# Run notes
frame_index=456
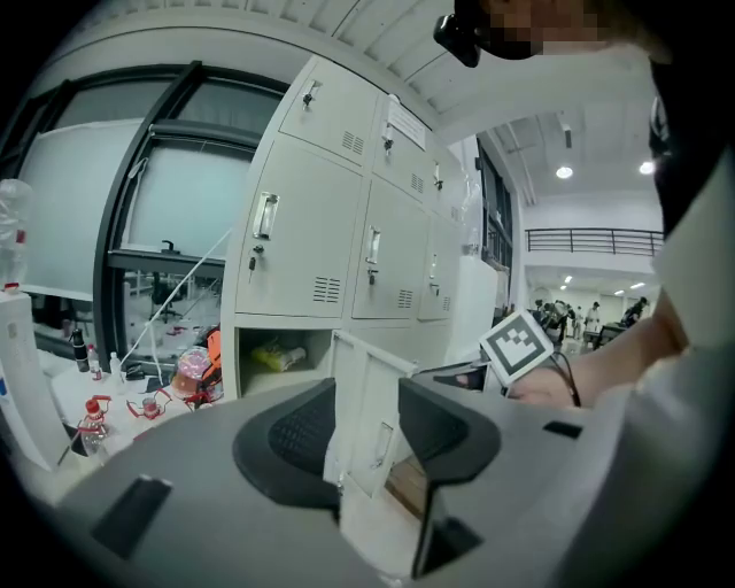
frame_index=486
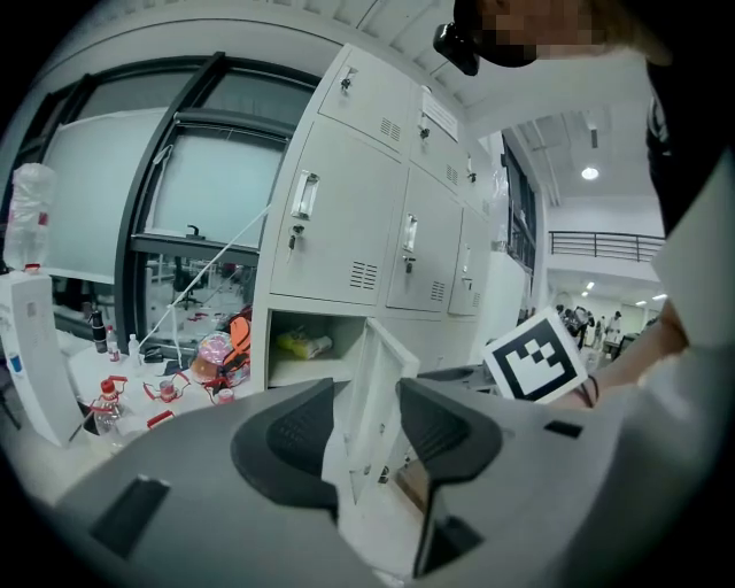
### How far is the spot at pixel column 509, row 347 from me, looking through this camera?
It's about 11.0 centimetres away.

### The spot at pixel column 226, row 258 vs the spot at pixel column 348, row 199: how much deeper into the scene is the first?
Around 42.1 centimetres, I think.

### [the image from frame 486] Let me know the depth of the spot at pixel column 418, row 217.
The camera is 48.4 centimetres from the spot at pixel column 418, row 217.

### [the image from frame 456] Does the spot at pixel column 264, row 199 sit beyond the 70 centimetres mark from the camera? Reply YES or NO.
NO

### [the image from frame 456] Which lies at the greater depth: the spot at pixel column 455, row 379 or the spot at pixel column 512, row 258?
The spot at pixel column 512, row 258, it's more distant.

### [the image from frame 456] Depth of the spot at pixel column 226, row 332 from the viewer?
Estimated at 31.0 centimetres.

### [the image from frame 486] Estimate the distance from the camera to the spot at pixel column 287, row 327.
68.1 centimetres or so.

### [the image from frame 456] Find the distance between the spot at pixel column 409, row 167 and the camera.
About 56.3 centimetres.

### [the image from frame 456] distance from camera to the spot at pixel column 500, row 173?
Estimated at 368.3 centimetres.

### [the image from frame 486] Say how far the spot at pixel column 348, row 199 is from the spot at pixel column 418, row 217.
Looks like 22.5 centimetres.

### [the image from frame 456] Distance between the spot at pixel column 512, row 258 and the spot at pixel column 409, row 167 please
Just about 572.6 centimetres.

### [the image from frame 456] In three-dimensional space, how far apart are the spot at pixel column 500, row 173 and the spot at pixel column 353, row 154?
Roughly 593.3 centimetres in a straight line.

